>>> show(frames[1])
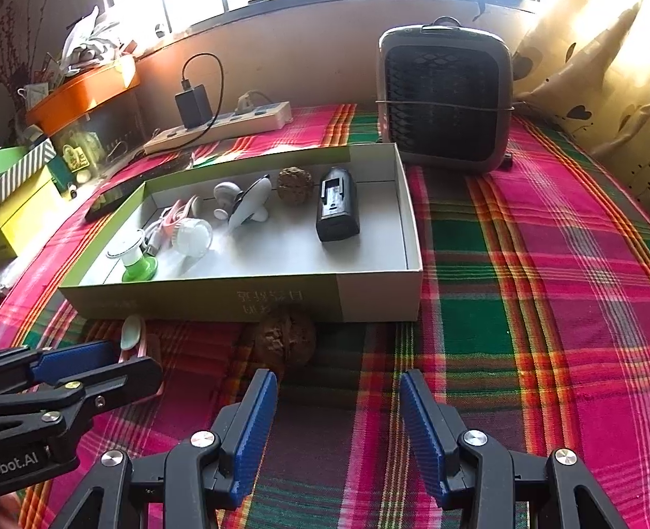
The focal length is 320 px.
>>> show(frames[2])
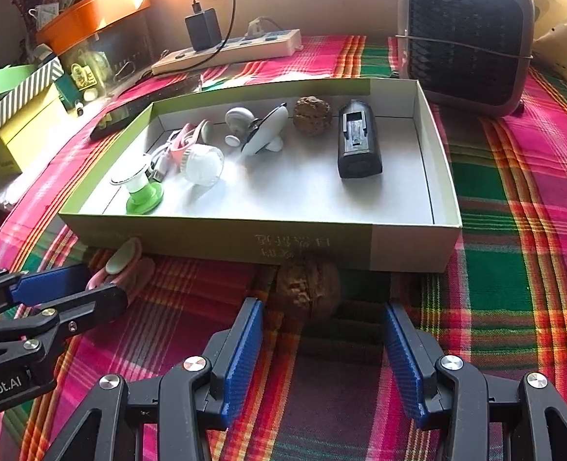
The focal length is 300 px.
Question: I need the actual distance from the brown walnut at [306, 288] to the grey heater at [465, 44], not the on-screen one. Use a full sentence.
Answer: The straight-line distance between the brown walnut at [306, 288] and the grey heater at [465, 44] is 0.22 m.

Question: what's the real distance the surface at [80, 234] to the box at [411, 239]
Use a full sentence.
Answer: The surface at [80, 234] and the box at [411, 239] are 0.21 m apart.

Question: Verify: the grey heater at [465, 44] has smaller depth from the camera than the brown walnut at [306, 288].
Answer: no

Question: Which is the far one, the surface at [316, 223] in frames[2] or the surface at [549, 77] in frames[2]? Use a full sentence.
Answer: Between the surface at [549, 77] in frames[2] and the surface at [316, 223] in frames[2], the one that lies farther from the camera is the surface at [549, 77] in frames[2].

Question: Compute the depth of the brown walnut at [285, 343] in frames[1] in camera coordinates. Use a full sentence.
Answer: In camera coordinates, the brown walnut at [285, 343] in frames[1] has a depth of 0.13 m.

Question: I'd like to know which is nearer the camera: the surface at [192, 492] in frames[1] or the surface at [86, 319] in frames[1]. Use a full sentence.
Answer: Between the surface at [86, 319] in frames[1] and the surface at [192, 492] in frames[1], the nearer to the camera turns out to be the surface at [192, 492] in frames[1].

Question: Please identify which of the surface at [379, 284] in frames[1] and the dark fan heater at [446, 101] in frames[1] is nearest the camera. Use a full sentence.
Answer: Of the surface at [379, 284] in frames[1] and the dark fan heater at [446, 101] in frames[1], the shallower in depth is the surface at [379, 284] in frames[1].

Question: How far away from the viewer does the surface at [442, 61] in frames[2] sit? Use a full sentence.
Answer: The depth of the surface at [442, 61] in frames[2] is 0.19 m.

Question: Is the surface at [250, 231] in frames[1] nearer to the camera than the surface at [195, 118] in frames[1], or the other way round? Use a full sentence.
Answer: Between the surface at [195, 118] in frames[1] and the surface at [250, 231] in frames[1], the one that comes first in depth is the surface at [250, 231] in frames[1].

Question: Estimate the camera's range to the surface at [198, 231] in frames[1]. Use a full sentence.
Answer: Along the camera's viewing axis, the surface at [198, 231] in frames[1] is 0.21 m out.

